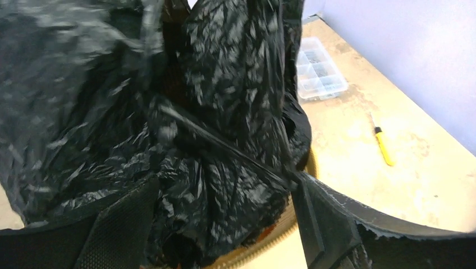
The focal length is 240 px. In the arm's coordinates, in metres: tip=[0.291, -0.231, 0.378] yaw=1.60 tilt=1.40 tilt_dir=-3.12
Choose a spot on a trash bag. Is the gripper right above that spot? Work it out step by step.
Trash bag: at (101, 65)
Spot straight below the gripper: (228, 179)
Error right in the image ≈ -0.077 m
Error up in the image ≈ 0.053 m
Image right, in the arm's axes = (cos(yaw), sin(yaw)) = (cos(1.60), sin(1.60)) = (-0.029, 1.000)
Image up, in the arm's axes = (-sin(yaw), cos(yaw)) = (-1.000, -0.029)
Move = error right × image right + error up × image up = -0.077 × (-0.029, 1.000) + 0.053 × (-1.000, -0.029) = (-0.051, -0.079) m
Goal = tip + move = (0.291, -0.231) + (-0.051, -0.079) = (0.240, -0.310) m
Length of the move = √((-0.051)² + (-0.079)²) = 0.094 m
Lined up (within 0.02 m)? 0.094 ≥ 0.02, so no
